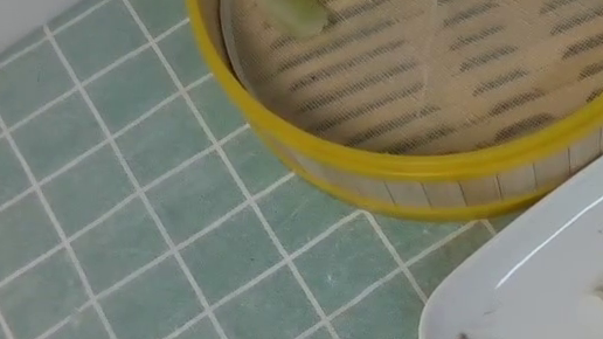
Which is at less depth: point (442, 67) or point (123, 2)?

Point (442, 67) is nearer.

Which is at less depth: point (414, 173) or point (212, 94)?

Point (414, 173) is nearer.

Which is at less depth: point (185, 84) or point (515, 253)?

Point (515, 253) is nearer.

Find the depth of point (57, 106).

Looks like 60.3cm.

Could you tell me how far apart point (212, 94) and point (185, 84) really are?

Roughly 1.7cm.

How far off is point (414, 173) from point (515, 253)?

About 7.1cm, straight-line.

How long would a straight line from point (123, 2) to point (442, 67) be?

About 19.7cm.

